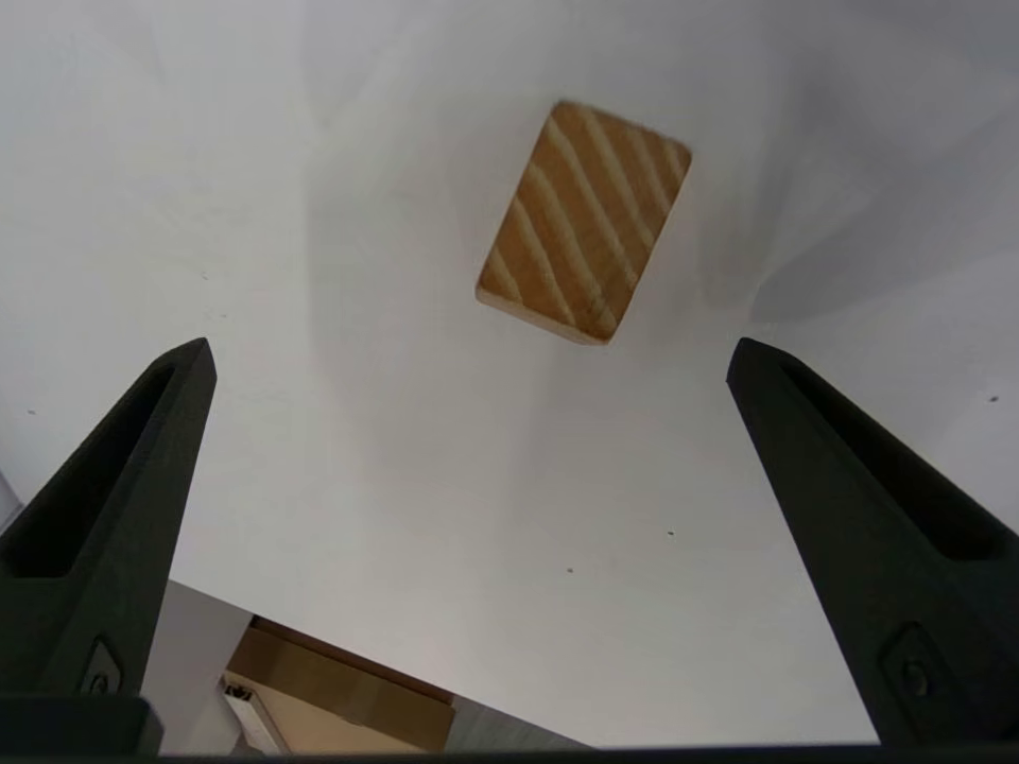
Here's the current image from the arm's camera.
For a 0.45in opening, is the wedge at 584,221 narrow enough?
No.
